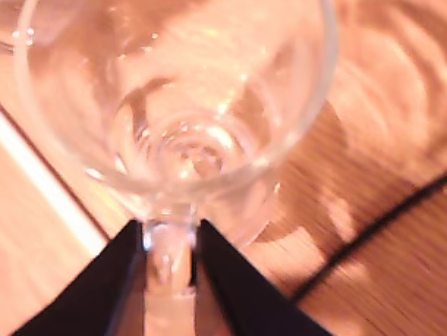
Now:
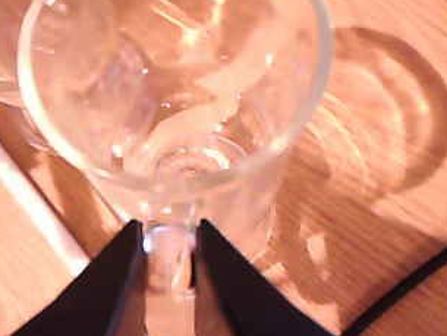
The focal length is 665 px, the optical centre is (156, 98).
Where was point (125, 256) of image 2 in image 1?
on the gripper
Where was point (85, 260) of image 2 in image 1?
[79, 212]
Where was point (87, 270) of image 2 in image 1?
on the gripper
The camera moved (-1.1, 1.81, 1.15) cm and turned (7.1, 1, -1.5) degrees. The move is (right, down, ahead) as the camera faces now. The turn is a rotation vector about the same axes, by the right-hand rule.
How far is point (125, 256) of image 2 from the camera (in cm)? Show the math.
In image 1: it moves with the camera, so can't triangulate
Depth by eye ≈ 11.2 cm
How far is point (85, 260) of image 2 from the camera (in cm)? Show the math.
In image 1: (79, 212)
Lens distortion: small
Without the rotation = (79, 212) rotated by (-7.1, -1, 1.5) degrees = (61, 297)
Shift in y = 297 − 260 = 37 px
Pixels from centre = 297 − 98 = 199 px
Depth = (focal length × move down − pixels from centre × move ahead) / shift = (665 × 1.81 − 199 × 1.15) / 37 = (1203.65 − 228.85) / 37 = 974.8 / 37 = 26.3 cm
